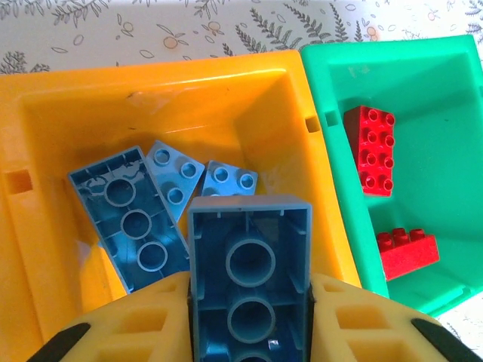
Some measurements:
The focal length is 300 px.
Which is it in the photo: is the green container at (423, 90) to the left or to the right of the blue lego at (249, 264)?
(1) right (2) left
1
Destination is the blue lego at (249, 264). Moving the green container at (423, 90) there: closer to the camera or farther from the camera?
(1) farther (2) closer
2
Which way, up or down in the image, would the green container at (423, 90) have to slide to end up at the blue lego at (249, 264)?
(1) down (2) up
1
